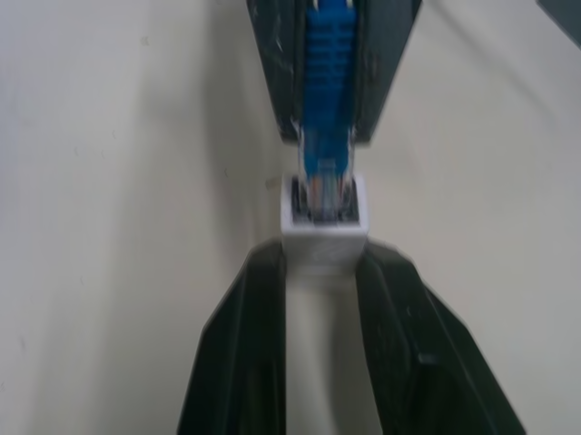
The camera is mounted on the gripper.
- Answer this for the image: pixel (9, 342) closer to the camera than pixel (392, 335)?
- No
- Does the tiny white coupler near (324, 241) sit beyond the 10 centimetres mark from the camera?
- No
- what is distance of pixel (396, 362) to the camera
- Roughly 6.4 centimetres
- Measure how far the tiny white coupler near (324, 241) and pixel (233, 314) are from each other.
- Roughly 2.8 centimetres
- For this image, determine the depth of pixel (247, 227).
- Roughly 11.3 centimetres
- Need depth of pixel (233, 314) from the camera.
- Roughly 6.8 centimetres
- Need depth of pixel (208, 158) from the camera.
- Roughly 12.8 centimetres
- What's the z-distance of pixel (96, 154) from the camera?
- Roughly 12.7 centimetres
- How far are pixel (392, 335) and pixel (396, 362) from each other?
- Roughly 0.5 centimetres
